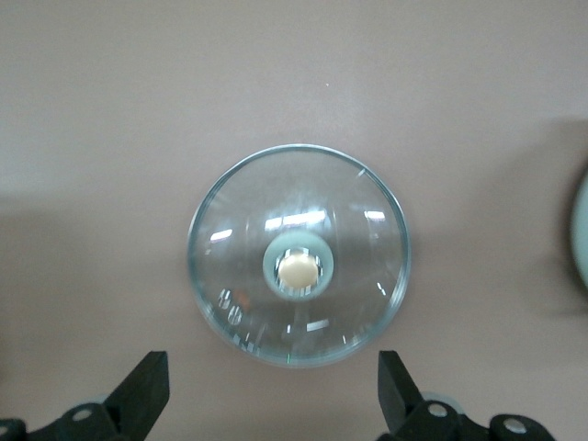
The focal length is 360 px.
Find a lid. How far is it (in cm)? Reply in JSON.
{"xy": [299, 266], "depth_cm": 33.4}
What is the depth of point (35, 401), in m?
0.396
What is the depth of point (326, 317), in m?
0.390
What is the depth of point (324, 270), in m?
0.349
